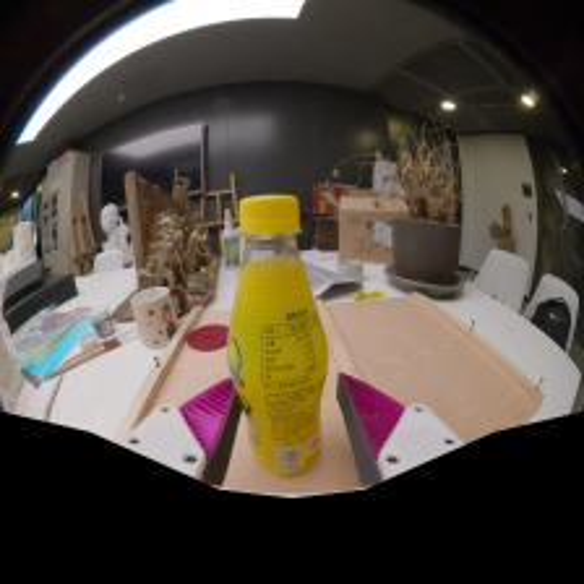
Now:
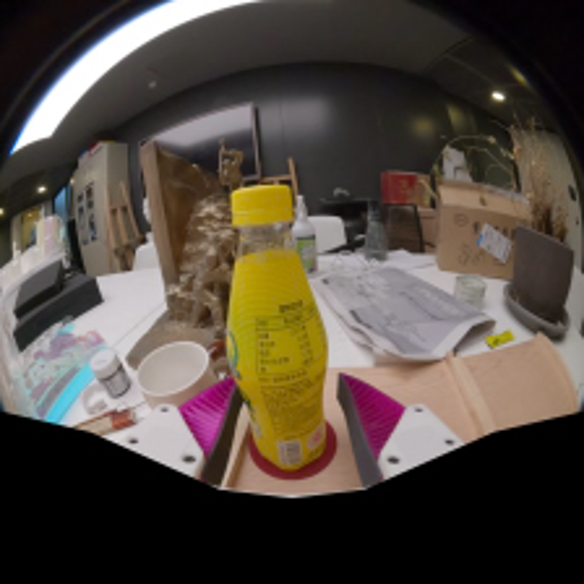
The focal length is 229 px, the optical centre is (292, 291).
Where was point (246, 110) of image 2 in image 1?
[197, 128]
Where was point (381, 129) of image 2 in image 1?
[318, 144]
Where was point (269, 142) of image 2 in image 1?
[215, 157]
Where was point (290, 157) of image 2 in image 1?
[232, 173]
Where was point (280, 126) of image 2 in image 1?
[226, 142]
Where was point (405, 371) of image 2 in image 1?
hidden
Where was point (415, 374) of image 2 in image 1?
hidden
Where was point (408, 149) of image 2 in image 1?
[341, 163]
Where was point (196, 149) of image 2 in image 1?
[150, 164]
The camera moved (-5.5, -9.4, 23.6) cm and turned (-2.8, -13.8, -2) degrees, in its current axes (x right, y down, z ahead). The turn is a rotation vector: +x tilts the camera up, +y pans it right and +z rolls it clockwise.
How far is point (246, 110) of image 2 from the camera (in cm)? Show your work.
Match in image 1: (197, 128)
Lens distortion: too large to triangulate
Depth ≈ 170.8 cm
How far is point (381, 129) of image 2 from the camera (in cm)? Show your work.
Match in image 1: (318, 144)
Lens distortion: too large to triangulate
Depth ≈ 177.2 cm
